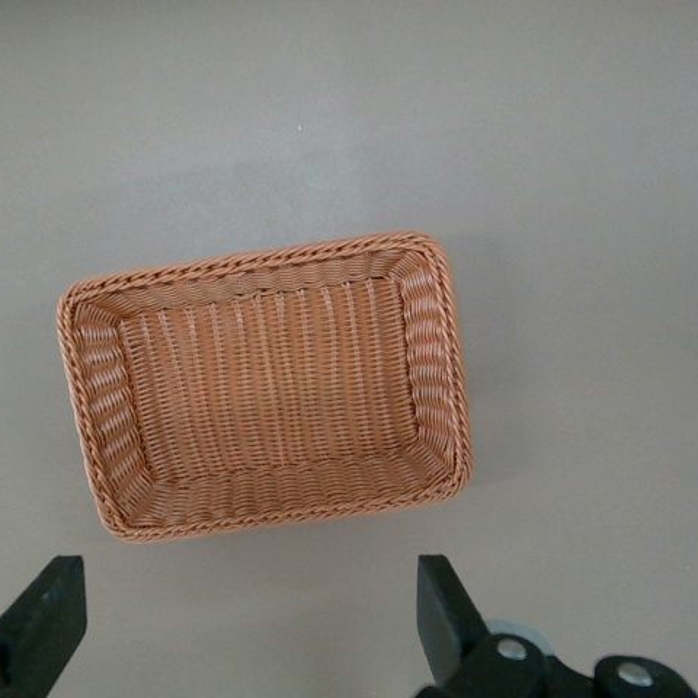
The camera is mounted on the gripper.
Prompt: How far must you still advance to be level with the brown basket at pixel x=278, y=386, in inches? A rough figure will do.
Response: Measured along the approach axis, the fingertips are short of the brown basket at pixel x=278, y=386 by 16 in.

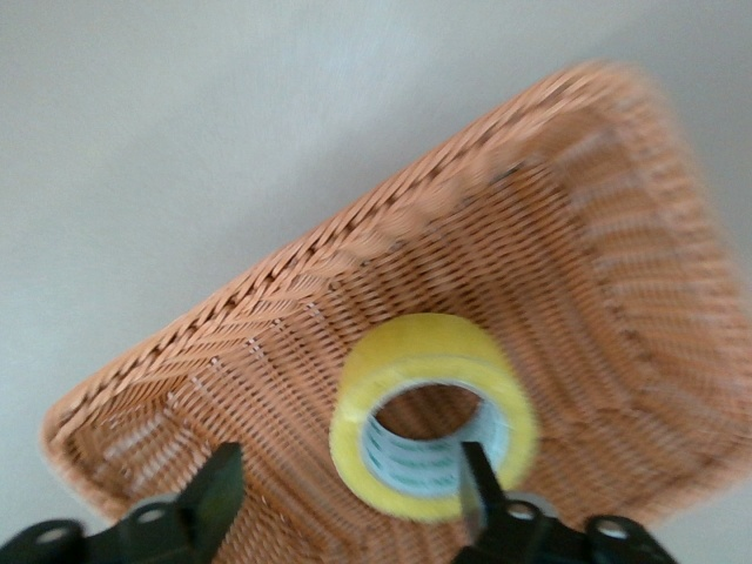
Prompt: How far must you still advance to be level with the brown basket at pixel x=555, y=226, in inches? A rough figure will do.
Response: Measured along the approach axis, the fingertips are short of the brown basket at pixel x=555, y=226 by 4 in.

